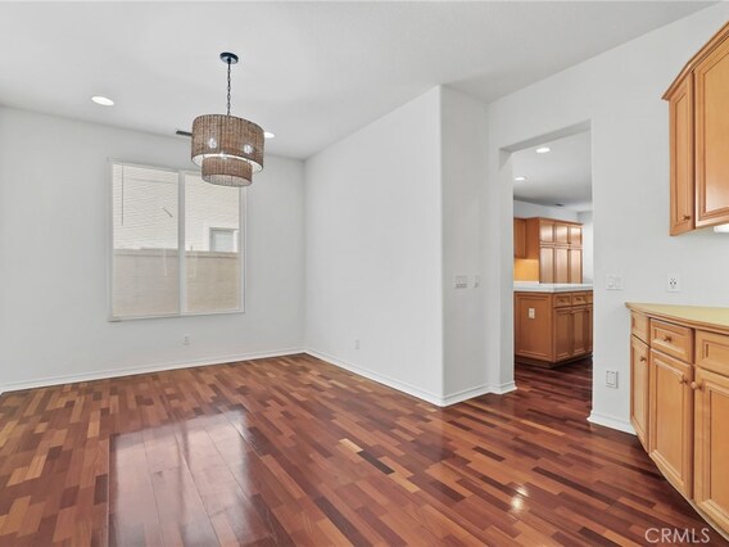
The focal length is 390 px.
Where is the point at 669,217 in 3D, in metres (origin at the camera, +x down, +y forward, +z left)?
(-0.39, 2.64, -2.13)

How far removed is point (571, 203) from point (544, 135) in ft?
19.5

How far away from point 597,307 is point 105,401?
14.8ft

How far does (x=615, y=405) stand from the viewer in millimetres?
2957

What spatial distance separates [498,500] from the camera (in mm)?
2022

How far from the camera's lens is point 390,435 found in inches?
114

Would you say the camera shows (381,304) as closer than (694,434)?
No

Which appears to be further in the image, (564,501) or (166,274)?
(166,274)

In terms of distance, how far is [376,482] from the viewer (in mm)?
2253

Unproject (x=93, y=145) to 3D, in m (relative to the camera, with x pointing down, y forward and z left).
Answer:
(-1.49, 4.66, 3.15)

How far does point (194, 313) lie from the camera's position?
5217mm

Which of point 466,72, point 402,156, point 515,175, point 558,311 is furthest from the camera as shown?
point 515,175

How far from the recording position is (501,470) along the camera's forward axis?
7.64 feet

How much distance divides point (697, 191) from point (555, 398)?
2.22m

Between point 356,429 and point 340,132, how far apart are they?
3.55 m

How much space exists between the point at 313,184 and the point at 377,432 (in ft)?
12.9

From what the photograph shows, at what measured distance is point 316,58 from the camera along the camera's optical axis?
3.18m

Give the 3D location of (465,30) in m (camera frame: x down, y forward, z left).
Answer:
(-1.76, 2.78, -0.73)

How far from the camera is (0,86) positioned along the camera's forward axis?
3757mm

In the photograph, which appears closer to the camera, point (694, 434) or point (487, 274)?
point (694, 434)

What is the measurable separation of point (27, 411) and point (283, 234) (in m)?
3.48

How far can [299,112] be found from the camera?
431 cm

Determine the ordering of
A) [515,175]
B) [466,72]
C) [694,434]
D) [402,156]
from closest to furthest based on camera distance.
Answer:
[694,434] → [466,72] → [402,156] → [515,175]
